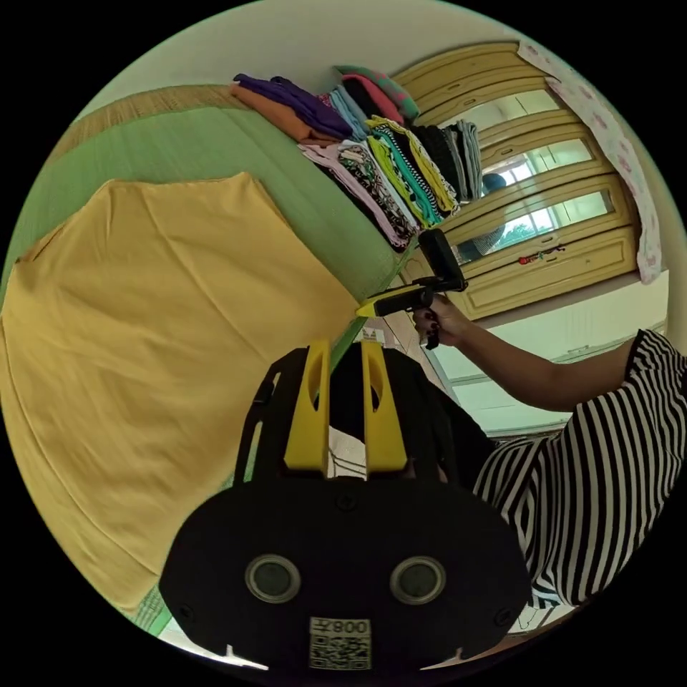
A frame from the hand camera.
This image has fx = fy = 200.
Q1. How far does pixel [369, 224] lie from the point of view of this shot? Roughly is fine. Reply in plain English.
A1. Approximately 0.69 m.

Q2. Please report the distance between the lens and pixel [413, 221]. Roughly is fine. Reply in plain English.
A2. 0.67 m.

Q3. Tell me the distance between pixel [273, 475] and pixel [405, 197]. Roughly is fine. Reply in plain English.
A3. Straight line: 0.88 m.

